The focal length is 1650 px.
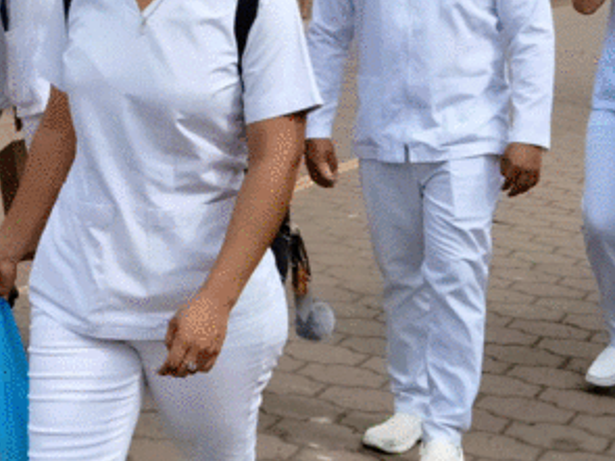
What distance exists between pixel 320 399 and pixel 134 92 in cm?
288

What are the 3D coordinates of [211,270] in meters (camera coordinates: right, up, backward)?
(-0.17, -0.07, -2.92)

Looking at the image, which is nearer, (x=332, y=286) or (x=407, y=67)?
(x=407, y=67)

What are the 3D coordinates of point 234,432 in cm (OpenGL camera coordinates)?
(-14, -38, -311)

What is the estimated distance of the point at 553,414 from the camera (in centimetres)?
560

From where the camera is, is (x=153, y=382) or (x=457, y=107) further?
(x=457, y=107)

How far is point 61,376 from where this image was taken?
2.95 metres

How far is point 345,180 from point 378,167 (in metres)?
5.45

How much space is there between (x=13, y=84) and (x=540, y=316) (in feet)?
8.89

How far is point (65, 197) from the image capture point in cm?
305

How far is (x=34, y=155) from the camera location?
3.15 m

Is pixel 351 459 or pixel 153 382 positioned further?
pixel 351 459

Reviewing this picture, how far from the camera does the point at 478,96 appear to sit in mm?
4725

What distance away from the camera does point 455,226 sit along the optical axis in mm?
4697

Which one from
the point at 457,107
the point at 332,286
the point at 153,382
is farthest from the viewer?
the point at 332,286

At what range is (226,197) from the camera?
3.02 m

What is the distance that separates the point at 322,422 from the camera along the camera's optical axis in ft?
17.7

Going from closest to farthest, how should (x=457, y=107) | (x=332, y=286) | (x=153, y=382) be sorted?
(x=153, y=382), (x=457, y=107), (x=332, y=286)

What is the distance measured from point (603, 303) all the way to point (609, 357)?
19 centimetres

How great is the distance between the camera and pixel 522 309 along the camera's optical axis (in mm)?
7061

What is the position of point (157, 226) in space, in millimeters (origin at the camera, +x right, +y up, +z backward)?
(-269, 7, -2950)

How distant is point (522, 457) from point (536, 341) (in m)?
1.48

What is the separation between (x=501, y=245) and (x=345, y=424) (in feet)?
10.6
